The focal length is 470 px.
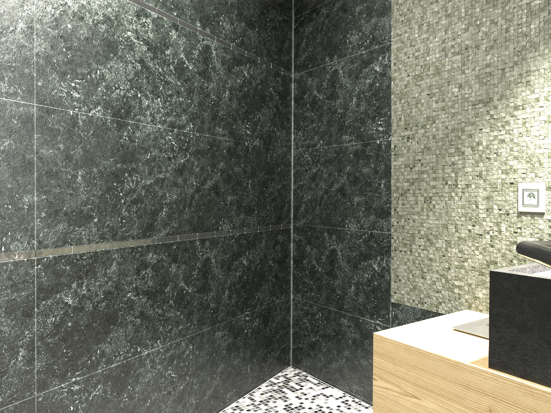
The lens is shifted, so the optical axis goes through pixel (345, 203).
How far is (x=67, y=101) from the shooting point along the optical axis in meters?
1.88

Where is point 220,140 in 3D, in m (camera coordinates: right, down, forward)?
(-0.74, -0.37, 2.76)

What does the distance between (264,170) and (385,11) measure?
4.19 ft

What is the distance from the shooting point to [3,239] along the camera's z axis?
166 centimetres

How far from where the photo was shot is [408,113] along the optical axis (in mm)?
2641

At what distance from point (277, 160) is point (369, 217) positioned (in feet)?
2.86

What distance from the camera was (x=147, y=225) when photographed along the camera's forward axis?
2.26m

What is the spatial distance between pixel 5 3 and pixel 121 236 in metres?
0.99

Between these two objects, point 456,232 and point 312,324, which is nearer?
point 456,232

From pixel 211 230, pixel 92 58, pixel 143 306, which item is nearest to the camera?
pixel 92 58

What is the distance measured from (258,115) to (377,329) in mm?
1575

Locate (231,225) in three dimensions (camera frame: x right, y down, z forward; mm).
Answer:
(-700, 138, 2862)

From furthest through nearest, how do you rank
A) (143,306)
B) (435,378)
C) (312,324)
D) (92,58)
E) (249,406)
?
(312,324) > (249,406) > (143,306) > (92,58) > (435,378)

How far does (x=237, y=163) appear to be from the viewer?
2.91m

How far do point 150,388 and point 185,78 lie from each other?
5.19 feet

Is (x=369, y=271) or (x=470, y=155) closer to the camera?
(x=470, y=155)

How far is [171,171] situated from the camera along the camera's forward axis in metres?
2.40

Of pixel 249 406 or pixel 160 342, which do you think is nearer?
pixel 160 342

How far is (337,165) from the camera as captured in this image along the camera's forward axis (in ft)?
10.3

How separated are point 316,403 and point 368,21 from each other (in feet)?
7.83

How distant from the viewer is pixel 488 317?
215 centimetres

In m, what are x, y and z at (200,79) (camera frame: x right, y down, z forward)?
(-0.80, -0.68, 2.59)

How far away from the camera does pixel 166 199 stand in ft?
7.79
